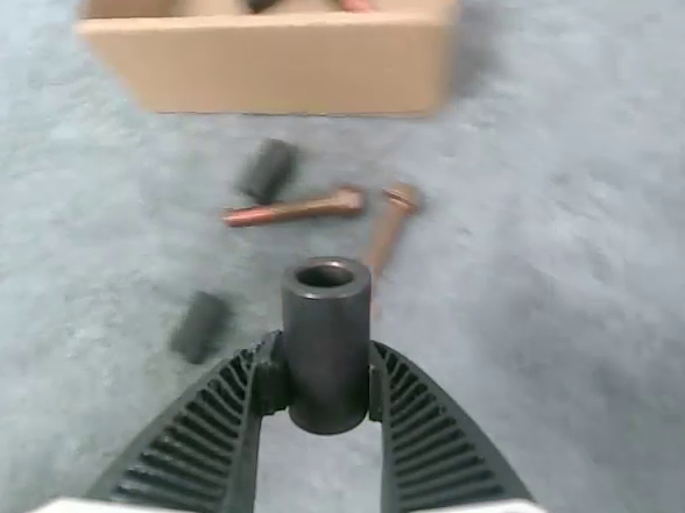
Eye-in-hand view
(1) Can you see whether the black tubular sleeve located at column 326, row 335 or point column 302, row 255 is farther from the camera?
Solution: Point column 302, row 255 is deeper.
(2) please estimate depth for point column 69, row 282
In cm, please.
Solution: I'd estimate 29.5 cm.
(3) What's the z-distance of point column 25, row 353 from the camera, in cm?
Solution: I'd say 28.2 cm.
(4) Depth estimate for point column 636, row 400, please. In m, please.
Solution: Its depth is about 0.222 m.
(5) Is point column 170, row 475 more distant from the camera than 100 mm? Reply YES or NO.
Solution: NO.
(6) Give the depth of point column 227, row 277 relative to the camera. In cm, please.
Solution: The depth is 27.9 cm.
